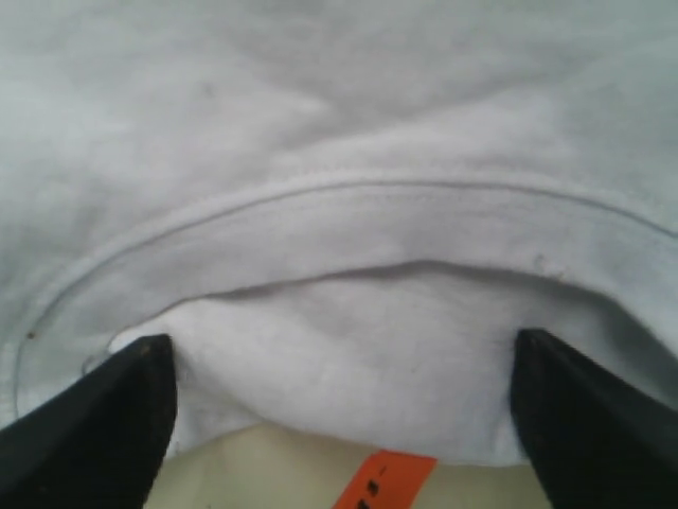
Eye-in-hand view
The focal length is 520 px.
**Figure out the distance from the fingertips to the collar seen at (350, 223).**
Approximately 3.6 cm.

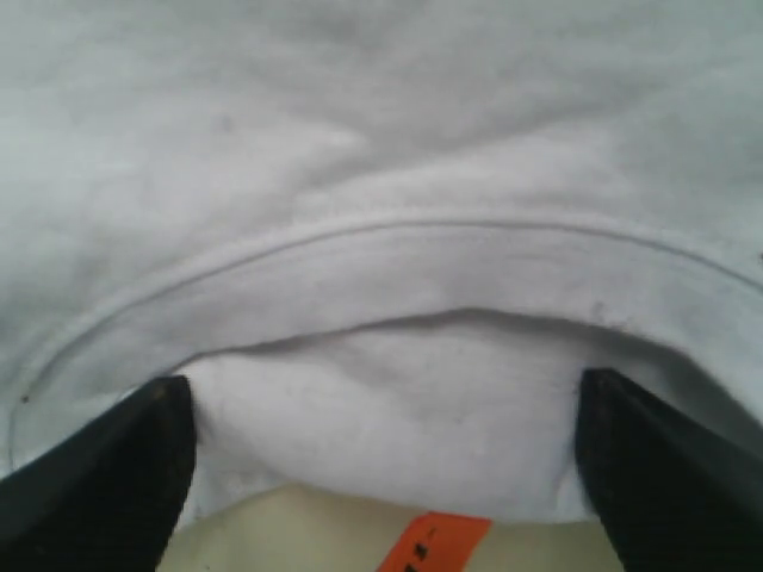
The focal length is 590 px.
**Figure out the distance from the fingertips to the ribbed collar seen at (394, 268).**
Approximately 3.3 cm.

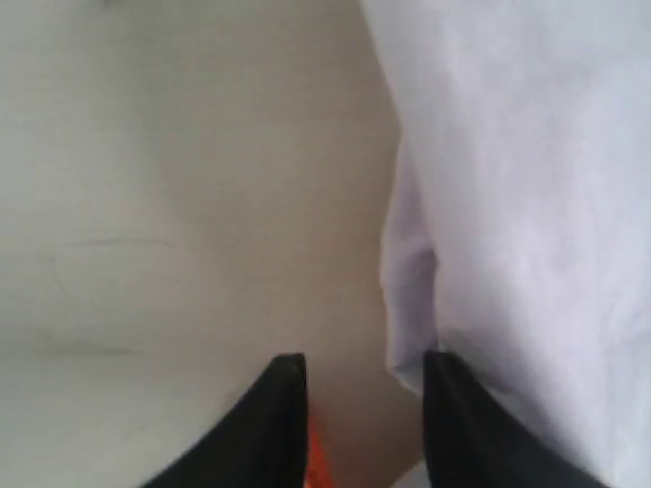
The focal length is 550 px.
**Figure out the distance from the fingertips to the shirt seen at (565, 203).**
Approximately 6.5 cm.

